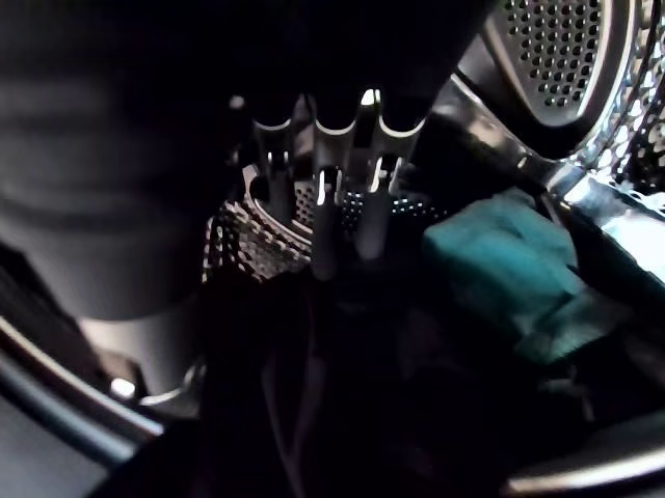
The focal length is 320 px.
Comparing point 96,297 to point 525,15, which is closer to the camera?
point 96,297

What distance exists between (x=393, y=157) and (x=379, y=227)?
4.5cm

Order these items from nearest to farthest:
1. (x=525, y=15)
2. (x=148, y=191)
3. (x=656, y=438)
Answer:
(x=148, y=191), (x=656, y=438), (x=525, y=15)

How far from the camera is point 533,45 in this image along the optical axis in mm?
306

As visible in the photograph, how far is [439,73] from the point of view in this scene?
0.080 metres

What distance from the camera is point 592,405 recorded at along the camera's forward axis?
134 millimetres

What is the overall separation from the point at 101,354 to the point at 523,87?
0.398m

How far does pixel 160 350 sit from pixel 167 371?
0.042 feet

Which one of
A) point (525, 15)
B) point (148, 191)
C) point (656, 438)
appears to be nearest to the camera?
point (148, 191)

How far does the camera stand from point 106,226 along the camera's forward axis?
0.224 feet

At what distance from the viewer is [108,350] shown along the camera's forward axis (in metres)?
0.100

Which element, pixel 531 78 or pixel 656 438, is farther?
pixel 531 78

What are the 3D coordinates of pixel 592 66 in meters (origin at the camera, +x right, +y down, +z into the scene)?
(0.258, -0.194, 0.311)

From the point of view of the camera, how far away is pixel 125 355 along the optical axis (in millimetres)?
102

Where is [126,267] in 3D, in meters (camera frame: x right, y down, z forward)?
(-0.048, 0.000, 0.079)

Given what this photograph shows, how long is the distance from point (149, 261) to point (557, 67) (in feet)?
1.323

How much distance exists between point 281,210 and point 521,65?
12.03 inches

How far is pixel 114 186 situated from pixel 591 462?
0.162 meters

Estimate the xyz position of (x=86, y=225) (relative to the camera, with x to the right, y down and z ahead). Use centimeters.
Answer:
(-5.2, -0.9, 7.1)

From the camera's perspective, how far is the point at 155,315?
9.6 centimetres

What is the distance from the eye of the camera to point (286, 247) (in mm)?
542

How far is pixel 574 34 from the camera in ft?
0.990

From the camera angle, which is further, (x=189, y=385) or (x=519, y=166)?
(x=519, y=166)
